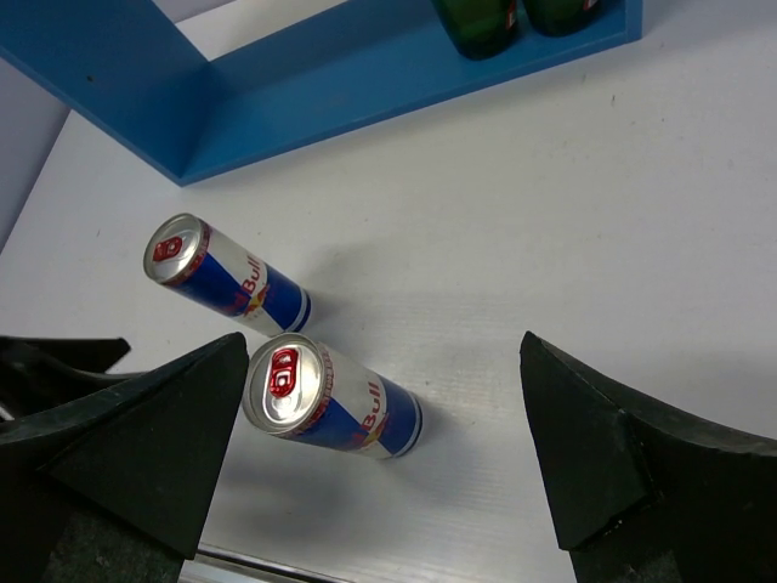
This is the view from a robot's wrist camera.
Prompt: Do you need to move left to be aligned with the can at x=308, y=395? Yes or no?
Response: yes

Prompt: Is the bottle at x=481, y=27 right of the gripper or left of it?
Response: right

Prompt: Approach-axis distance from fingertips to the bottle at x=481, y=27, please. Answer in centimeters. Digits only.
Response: 35.5

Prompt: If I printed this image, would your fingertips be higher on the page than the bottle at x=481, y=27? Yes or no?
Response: no

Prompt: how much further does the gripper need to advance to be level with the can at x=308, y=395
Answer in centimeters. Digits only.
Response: 2.6

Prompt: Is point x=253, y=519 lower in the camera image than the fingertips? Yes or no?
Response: yes

